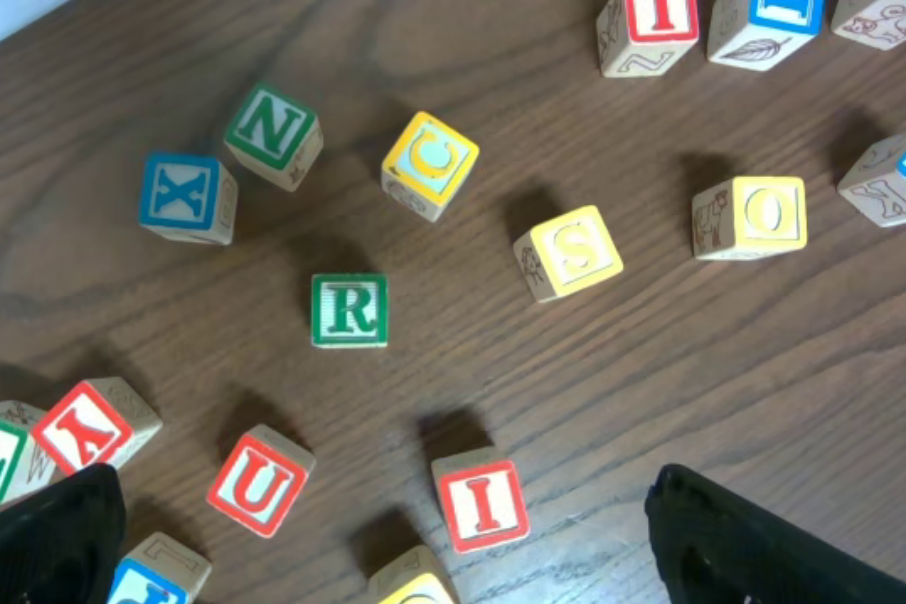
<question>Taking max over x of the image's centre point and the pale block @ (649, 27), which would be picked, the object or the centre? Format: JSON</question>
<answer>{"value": "the object"}</answer>
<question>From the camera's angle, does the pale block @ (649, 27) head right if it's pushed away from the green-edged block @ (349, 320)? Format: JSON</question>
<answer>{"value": "yes"}</answer>
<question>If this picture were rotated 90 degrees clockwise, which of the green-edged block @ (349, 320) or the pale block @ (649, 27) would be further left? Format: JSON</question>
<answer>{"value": "the green-edged block"}</answer>
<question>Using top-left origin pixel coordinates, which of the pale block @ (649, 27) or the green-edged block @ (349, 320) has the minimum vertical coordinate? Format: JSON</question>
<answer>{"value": "the pale block"}</answer>
